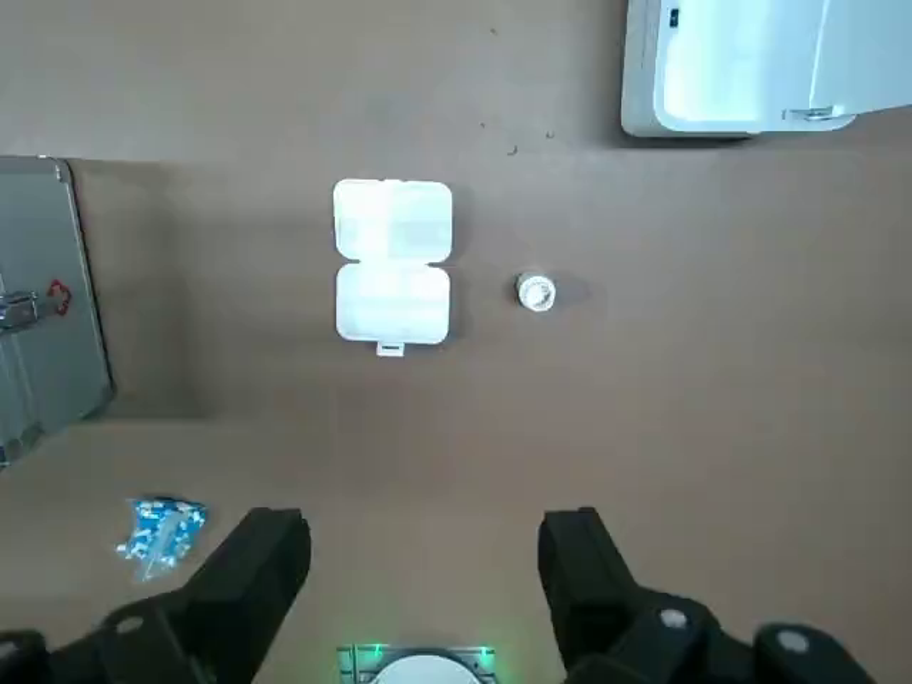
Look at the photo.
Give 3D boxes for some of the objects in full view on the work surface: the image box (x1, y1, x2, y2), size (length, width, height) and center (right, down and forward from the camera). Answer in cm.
1. white plastic box: [333, 180, 452, 356], [16.2, 10.9, 2.3], [-6.0, -7.2, 53.6] cm

